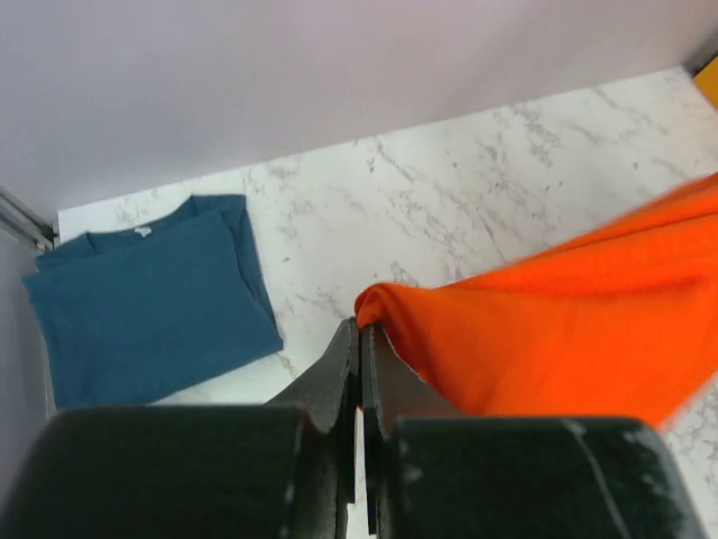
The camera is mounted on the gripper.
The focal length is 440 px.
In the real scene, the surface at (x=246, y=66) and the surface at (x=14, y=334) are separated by 16.7 inches, point to point.
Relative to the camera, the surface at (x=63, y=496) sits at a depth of 1.2 inches.
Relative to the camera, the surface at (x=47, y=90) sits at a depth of 17.9 inches.
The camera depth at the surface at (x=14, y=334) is 20.6 inches.
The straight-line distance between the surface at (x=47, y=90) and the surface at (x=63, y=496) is 22.3 inches.
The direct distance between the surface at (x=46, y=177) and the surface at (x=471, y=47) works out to 23.2 inches.
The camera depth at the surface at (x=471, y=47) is 23.8 inches.
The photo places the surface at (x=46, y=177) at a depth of 21.9 inches.
